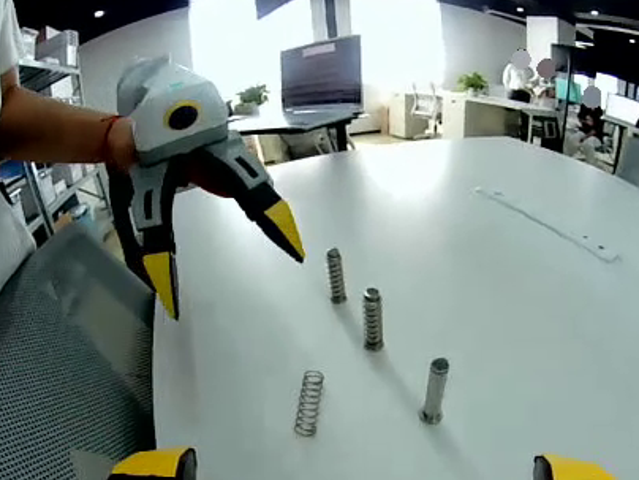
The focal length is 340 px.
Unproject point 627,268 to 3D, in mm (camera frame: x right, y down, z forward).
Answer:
(428, 17, 323)

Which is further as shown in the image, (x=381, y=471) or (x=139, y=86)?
(x=139, y=86)

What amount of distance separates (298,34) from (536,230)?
14.417ft

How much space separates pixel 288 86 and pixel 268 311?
3.211ft

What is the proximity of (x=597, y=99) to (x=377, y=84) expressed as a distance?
116.62 inches

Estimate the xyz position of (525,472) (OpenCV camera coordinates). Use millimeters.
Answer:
(133, 147, 147)

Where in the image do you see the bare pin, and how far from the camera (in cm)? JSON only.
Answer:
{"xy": [435, 390], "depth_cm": 18.5}

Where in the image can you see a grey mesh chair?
(41,417)

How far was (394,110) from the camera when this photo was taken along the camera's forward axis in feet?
14.94

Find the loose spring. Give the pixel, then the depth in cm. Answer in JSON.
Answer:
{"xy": [310, 403], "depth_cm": 22.8}

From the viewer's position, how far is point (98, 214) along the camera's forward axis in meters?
2.99

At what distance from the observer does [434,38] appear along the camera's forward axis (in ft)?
14.07

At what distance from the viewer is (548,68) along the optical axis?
3089 mm

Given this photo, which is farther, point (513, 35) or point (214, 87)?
point (513, 35)

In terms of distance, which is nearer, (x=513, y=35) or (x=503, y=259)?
(x=503, y=259)

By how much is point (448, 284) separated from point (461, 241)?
10.4 centimetres

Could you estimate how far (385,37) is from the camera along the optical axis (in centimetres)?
415.9

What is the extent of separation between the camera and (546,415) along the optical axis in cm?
18.1

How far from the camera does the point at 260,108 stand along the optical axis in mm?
3195

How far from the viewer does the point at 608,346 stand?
221mm
